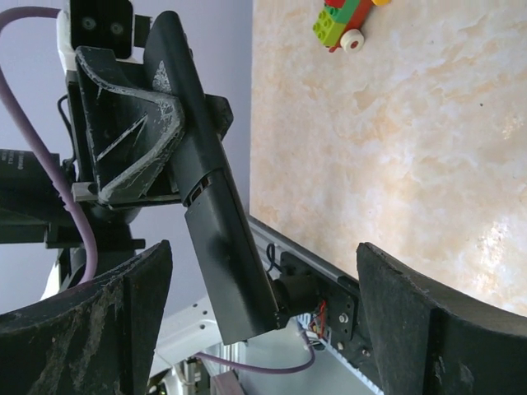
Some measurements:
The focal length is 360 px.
would 30 inches of forward travel leave the gripper short of the toy car -> nope
Verify: TCP axis passes within 2 inches of the toy car. -> nope
